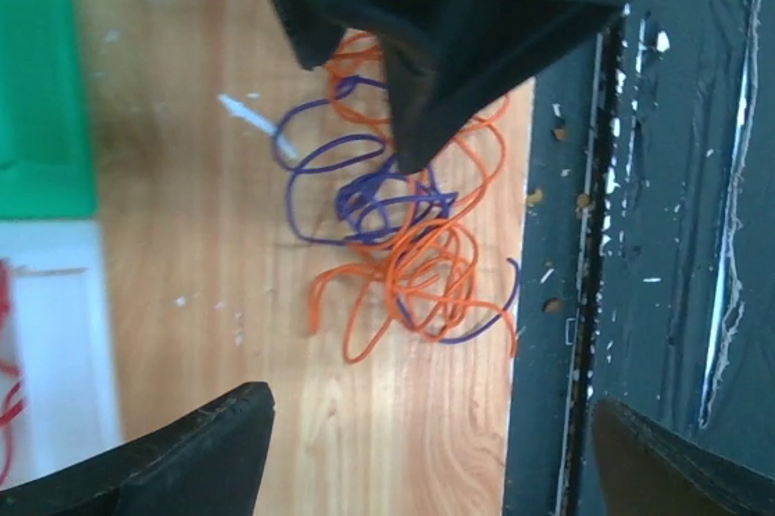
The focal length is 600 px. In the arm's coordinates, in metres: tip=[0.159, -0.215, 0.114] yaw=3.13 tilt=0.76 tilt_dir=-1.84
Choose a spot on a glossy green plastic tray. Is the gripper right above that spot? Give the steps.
Glossy green plastic tray: pixel (18, 175)
Where the gripper would land: (374, 338)
Error right in the image ≈ -0.108 m
Error up in the image ≈ 0.058 m
Image right, in the arm's axes = (cos(yaw), sin(yaw)) = (cos(3.13), sin(3.13)) = (-1.000, 0.012)
Image up, in the arm's axes = (-sin(yaw), cos(yaw)) = (-0.012, -1.000)
Move = error right × image right + error up × image up = -0.108 × (-1.000, 0.012) + 0.058 × (-0.012, -1.000) = (0.107, -0.059) m
New position = tip + move = (0.159, -0.215) + (0.107, -0.059) = (0.266, -0.274) m
Length of the move = √(0.107² + (-0.059)²) = 0.122 m
Lined up (within 0.02 m)? 0.122 ≥ 0.02, so no
